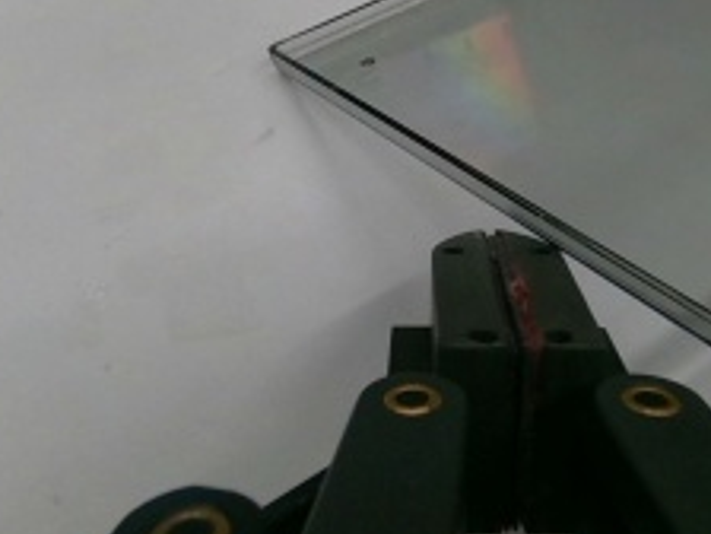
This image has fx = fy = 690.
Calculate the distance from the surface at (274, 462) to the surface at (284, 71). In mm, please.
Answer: 88 mm
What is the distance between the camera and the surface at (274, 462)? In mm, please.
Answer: 109 mm
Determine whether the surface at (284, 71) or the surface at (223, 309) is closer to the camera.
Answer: the surface at (223, 309)
